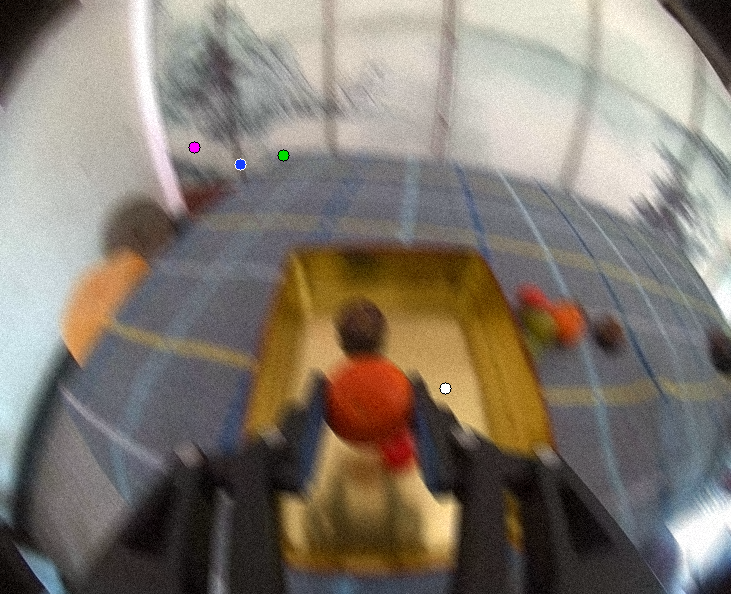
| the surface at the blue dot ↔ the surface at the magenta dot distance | 31.9 cm |
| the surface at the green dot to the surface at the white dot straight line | 65.5 cm |
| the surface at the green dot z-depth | 60.4 cm |
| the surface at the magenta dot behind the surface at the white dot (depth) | 90.2 cm |
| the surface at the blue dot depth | 118.0 cm |
